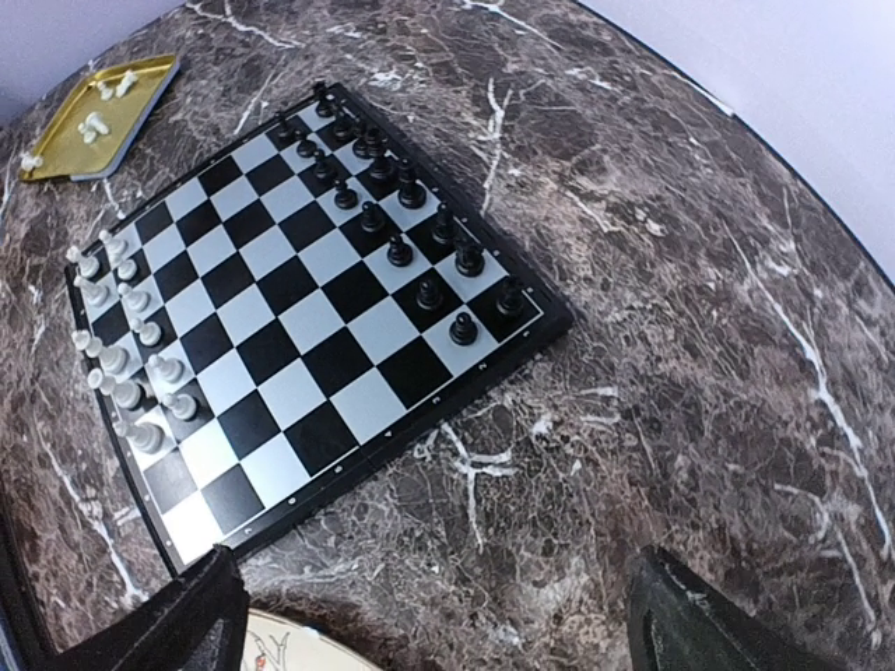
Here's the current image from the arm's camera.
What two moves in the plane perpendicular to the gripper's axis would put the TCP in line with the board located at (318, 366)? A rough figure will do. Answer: 7 cm left, 4 cm down
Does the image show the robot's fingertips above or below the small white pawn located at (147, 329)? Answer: Below
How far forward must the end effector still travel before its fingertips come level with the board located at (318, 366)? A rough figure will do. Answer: 17 cm
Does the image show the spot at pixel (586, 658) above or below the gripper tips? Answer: Below
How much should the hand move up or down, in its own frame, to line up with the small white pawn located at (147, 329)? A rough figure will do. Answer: 3 cm down
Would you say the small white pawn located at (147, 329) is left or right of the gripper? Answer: Left
